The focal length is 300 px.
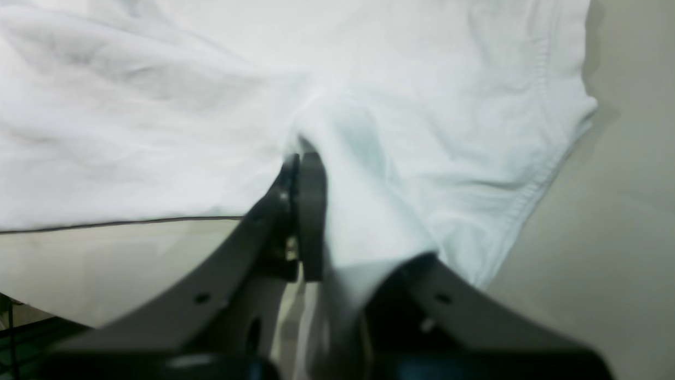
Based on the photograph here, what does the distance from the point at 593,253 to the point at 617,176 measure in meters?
0.054

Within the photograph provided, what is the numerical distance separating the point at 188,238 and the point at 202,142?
7.0 cm

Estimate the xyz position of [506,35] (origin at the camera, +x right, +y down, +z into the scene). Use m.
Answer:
(0.119, -0.109, 0.210)

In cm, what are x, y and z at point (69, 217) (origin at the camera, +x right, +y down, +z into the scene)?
(-19.6, 2.0, 22.0)

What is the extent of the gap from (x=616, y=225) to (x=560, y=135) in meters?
0.071

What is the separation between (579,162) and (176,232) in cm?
28.7

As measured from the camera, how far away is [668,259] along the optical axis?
0.626ft

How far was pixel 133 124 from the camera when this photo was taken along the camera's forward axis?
0.734 ft

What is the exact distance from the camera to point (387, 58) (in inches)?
8.55

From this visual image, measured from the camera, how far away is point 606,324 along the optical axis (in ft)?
0.632

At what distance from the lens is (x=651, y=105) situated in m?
0.198

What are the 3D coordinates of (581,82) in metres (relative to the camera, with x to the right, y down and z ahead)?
(0.167, -0.073, 0.202)

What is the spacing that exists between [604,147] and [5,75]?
441 mm

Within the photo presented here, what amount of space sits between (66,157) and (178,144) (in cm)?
8.6

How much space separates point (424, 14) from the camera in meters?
0.218

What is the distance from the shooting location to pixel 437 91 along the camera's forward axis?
208mm

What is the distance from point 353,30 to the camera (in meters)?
0.221

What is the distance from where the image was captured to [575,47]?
205 mm
